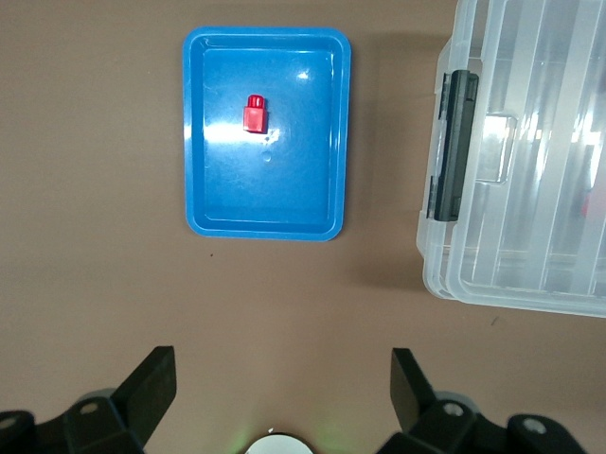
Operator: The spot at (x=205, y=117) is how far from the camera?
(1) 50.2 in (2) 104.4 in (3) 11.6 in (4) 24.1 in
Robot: 4
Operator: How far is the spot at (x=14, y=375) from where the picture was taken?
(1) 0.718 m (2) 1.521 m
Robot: 1
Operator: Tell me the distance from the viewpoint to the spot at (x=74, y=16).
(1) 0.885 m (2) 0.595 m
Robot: 2
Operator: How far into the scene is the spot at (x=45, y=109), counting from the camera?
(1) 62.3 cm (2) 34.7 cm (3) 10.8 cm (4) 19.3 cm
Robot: 1
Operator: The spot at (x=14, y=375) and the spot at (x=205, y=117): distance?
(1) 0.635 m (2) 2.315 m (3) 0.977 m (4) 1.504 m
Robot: 1
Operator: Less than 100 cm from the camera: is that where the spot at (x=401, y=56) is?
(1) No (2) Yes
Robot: 2
